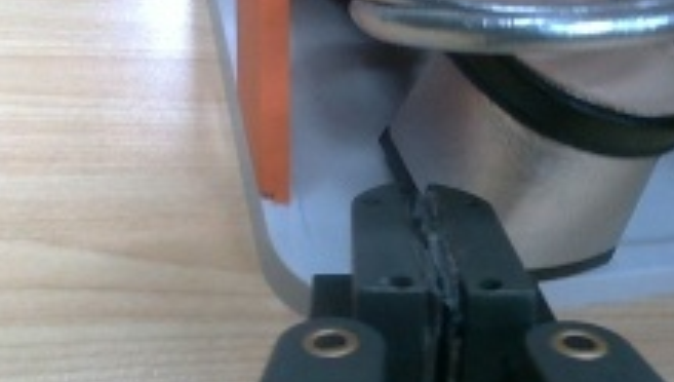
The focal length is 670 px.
Prompt: Tell me the distance from the viewpoint to the spot at pixel (389, 291). (in cm)
Response: 8.1 centimeters.

Prompt: In this photo, does the spot at pixel (56, 66) lie less than 45 centimeters from the point the shot was taken from? (yes/no)
Response: Yes.

Prompt: what is distance of the spot at pixel (247, 278) to the camera
(in cm)
Response: 15.7 centimeters.

